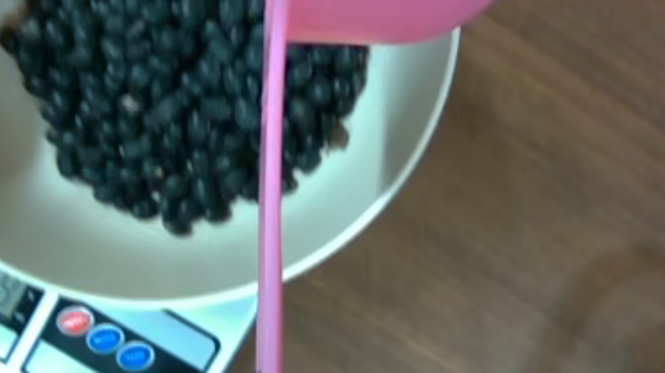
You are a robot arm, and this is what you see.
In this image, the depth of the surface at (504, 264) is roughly 27.3 cm.
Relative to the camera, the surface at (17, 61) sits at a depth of 19.8 cm.
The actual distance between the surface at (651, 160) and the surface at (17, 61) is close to 27.5 cm.
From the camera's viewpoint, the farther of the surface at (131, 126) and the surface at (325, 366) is the surface at (325, 366).
